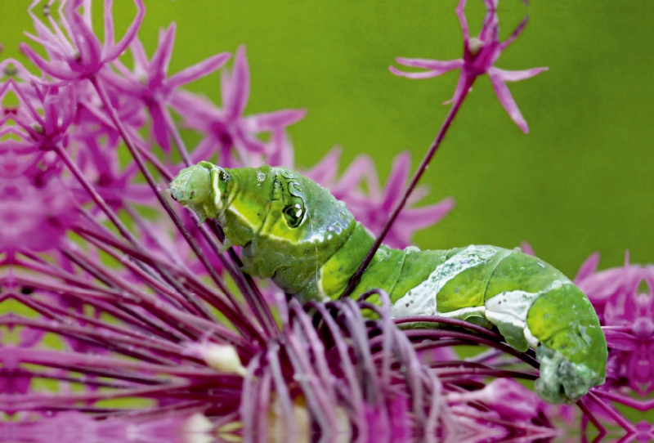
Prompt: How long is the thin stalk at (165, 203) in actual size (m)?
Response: 0.027

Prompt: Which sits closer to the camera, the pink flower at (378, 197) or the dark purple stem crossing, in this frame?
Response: dark purple stem crossing

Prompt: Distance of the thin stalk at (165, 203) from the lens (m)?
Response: 0.098

